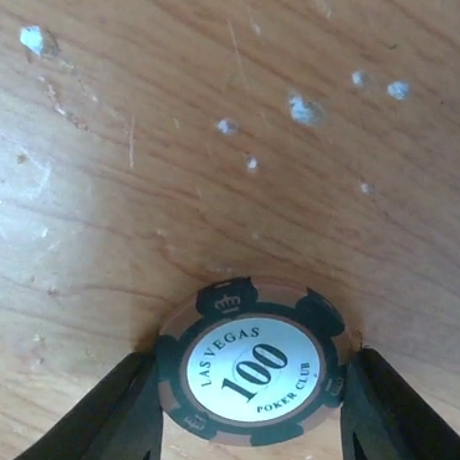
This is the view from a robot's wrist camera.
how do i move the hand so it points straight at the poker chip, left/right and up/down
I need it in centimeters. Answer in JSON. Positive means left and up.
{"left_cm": -0.1, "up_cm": 1.1}
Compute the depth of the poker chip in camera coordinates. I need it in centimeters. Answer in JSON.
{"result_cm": 8.6}
